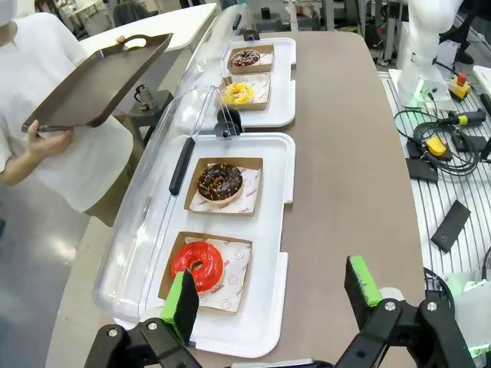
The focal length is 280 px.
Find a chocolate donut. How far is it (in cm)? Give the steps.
Location: (220, 180)
Edge pixels: (198, 183), (242, 183)
Span in the image = 242 − 198 = 44 px
Actual span ≈ 9.1 cm
Depth = focal length × actual span / span in the image = 280 × 9.1 / 44 = 57.9 cm
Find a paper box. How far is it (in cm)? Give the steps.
Location: (244, 203)
Edge pixels: (190, 183), (260, 187)
Span in the image = √((260 − 190)² + (187 − 183)²) = 70 px
Actual span ≈ 14.2 cm
Depth = focal length × actual span / span in the image = 280 × 14.2 / 70 = 56.8 cm
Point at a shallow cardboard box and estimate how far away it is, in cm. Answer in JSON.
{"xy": [249, 162], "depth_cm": 57.3}
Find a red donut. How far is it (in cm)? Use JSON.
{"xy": [195, 254], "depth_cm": 45.8}
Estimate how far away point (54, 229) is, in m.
1.493
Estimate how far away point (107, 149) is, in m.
0.658
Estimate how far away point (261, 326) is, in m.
0.402
